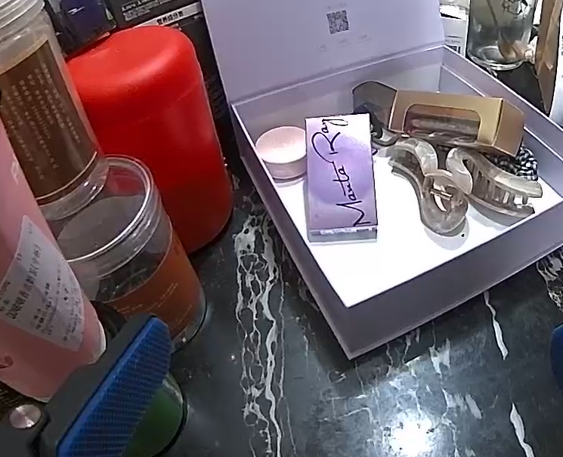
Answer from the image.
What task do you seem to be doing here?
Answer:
I seem to be putting small beauty items and accessories into an open box or taking them out.
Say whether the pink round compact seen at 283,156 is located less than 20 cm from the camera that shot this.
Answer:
no
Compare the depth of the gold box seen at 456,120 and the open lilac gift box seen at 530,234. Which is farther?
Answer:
the gold box
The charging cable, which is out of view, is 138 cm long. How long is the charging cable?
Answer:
The charging cable is 138 cm long.
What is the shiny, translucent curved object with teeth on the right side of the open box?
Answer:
It looks like a hair claw clip.
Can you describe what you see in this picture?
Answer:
An open lilac box holding a purple packet, a small round pink item, a hair claw clip and a gold box sits on a dark marbled surface, with a red container and several jars and bottles to its left.
